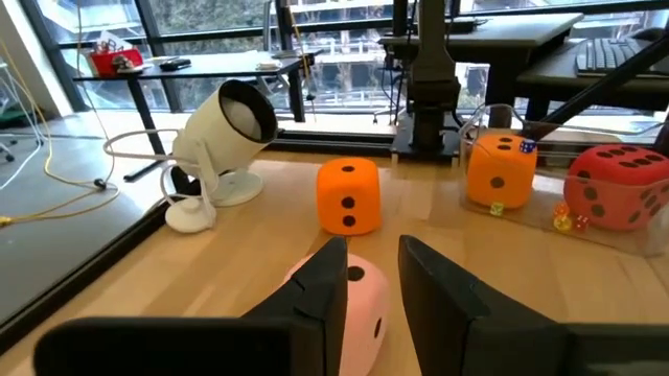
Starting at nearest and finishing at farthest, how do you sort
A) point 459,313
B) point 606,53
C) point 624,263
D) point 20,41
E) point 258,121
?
1. point 459,313
2. point 624,263
3. point 258,121
4. point 606,53
5. point 20,41

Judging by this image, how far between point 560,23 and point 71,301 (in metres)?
1.33

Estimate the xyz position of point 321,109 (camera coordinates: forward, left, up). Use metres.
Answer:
(3.474, 0.168, 0.845)

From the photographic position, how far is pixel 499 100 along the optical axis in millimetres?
919

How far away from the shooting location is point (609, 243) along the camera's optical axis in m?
0.40

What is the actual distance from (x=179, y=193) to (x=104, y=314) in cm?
26.1

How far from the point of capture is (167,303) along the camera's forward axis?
0.38 m

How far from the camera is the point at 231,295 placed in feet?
1.26

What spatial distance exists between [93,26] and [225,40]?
5.218 ft

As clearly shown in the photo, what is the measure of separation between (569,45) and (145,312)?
1.33m

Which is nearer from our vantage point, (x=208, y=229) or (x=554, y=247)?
(x=554, y=247)

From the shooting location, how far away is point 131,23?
3.57 metres

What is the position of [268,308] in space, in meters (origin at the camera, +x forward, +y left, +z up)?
(0.063, 0.013, -0.022)

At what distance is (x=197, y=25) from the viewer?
3.40m

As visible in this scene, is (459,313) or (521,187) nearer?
(459,313)

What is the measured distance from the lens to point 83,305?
387mm

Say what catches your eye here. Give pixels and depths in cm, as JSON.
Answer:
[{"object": "red die", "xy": [617, 186], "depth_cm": 38.2}, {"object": "pink die", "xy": [361, 298], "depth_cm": 25.8}]

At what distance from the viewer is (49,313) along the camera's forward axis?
1.244 feet
